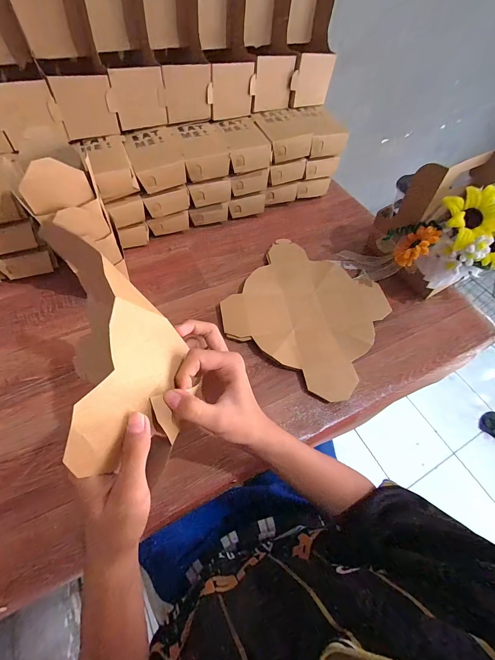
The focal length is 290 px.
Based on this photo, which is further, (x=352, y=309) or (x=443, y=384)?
(x=443, y=384)

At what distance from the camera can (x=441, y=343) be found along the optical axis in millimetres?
533

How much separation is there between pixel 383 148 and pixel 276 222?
92.1 centimetres

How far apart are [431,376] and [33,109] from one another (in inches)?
31.86

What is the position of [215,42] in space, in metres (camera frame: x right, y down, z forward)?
(-0.065, -0.591, 0.597)

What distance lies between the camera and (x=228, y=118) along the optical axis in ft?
2.052

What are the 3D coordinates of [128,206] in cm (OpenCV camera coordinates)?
(-22.7, -23.6, 55.3)

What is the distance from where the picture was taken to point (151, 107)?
552 millimetres

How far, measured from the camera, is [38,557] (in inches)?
13.46

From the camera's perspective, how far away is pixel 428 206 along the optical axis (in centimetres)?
48.5

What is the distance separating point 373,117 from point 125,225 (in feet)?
4.019

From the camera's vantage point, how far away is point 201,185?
22.86 inches

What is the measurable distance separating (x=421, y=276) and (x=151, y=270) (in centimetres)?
52.6

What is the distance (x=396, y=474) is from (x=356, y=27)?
1765 mm

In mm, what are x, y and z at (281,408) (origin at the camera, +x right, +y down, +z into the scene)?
(53, 124, 456)

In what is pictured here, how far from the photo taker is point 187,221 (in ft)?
2.088

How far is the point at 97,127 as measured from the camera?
53.5 cm

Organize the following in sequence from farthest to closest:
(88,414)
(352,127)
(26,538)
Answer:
(352,127) → (26,538) → (88,414)

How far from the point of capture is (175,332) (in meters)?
0.279

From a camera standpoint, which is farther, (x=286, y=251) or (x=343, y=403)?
(x=286, y=251)

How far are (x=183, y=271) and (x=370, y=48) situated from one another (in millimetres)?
1286

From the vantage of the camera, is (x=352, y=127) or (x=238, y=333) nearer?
(x=238, y=333)

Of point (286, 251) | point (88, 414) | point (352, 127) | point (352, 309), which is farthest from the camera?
point (352, 127)
